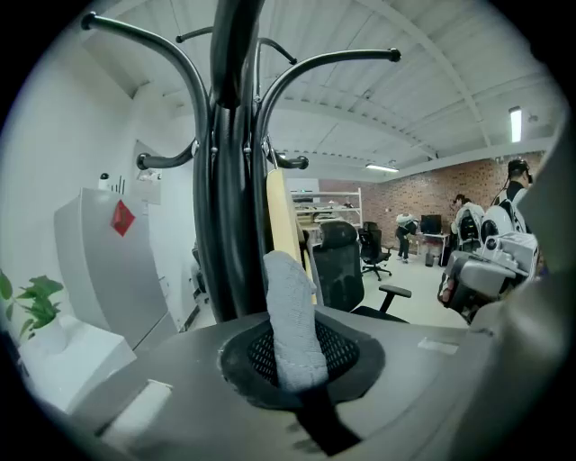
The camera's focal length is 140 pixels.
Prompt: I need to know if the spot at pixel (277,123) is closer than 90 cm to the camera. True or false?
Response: False.

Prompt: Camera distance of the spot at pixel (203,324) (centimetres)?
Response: ~140.8 cm.

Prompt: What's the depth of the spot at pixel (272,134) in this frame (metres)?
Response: ~2.157 m.

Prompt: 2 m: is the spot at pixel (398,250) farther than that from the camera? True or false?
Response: True.

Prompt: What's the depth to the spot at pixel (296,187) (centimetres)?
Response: ~395.0 cm.

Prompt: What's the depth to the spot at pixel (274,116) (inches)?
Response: ~66.1 in.

